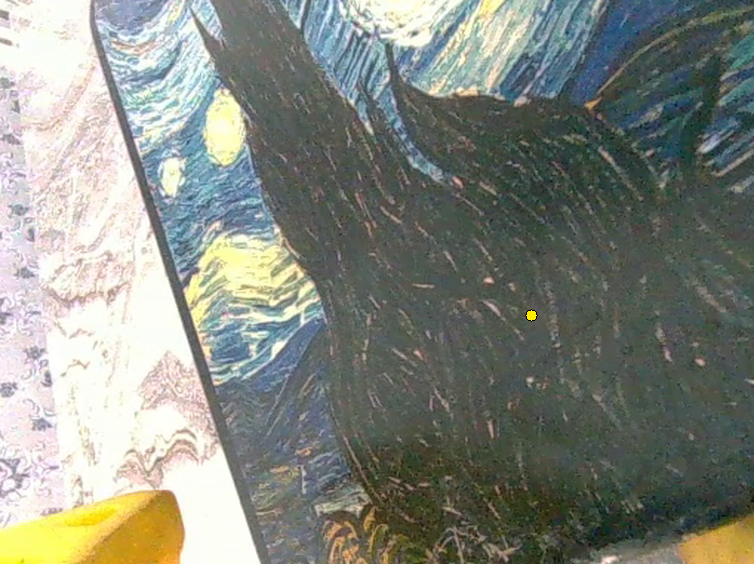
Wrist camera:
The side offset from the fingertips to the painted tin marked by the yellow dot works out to 0.5 inches right.
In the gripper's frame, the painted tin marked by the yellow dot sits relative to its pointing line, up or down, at 1.5 inches up.
